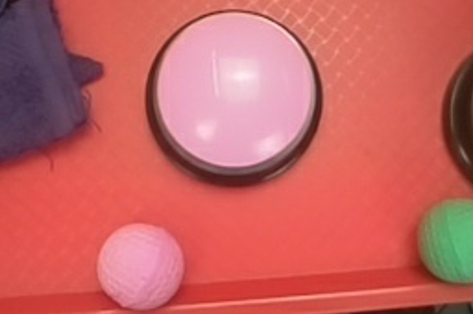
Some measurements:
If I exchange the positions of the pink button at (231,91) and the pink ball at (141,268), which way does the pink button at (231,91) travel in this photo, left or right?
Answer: left
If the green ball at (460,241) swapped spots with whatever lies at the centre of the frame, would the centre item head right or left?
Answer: right
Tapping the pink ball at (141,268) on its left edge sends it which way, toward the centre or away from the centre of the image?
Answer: toward the centre
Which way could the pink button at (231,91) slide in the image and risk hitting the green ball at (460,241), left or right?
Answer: right
